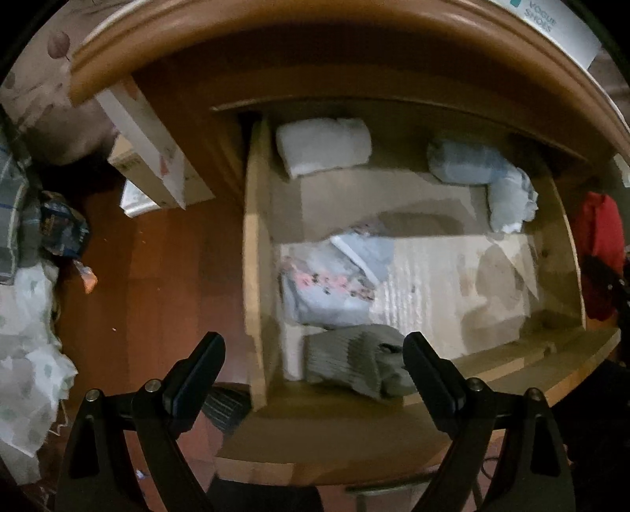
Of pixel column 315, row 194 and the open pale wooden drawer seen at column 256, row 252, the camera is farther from pixel column 315, row 194.
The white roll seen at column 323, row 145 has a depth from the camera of 21.7 centimeters.
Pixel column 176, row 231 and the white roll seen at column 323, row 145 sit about 45.8 centimeters from each other.
